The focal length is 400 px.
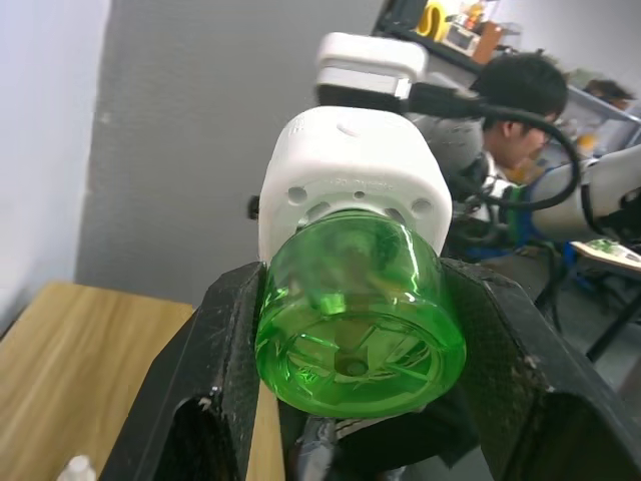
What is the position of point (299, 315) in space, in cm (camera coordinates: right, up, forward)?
(-0.4, -1.4, 7.6)

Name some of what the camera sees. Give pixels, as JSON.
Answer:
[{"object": "grey partition", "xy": [190, 150]}, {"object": "person", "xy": [520, 90]}]

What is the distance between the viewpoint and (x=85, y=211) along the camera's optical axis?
62.5 centimetres

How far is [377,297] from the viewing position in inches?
2.96

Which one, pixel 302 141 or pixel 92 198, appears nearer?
pixel 302 141

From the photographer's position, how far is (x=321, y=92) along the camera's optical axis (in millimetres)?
165

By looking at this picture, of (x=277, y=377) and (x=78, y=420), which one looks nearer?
(x=277, y=377)

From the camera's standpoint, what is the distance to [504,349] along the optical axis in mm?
66

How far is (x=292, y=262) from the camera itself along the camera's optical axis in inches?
3.43

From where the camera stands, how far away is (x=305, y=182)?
0.348 ft

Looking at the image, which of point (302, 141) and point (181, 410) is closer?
point (181, 410)

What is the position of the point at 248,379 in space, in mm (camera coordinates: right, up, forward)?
(-13, -27, 77)

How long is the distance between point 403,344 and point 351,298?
15 millimetres

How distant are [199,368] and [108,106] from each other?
24.00 inches

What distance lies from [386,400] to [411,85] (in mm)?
127

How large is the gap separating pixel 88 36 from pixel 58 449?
445mm

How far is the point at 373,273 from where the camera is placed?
80 mm

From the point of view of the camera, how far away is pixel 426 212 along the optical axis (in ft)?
0.37
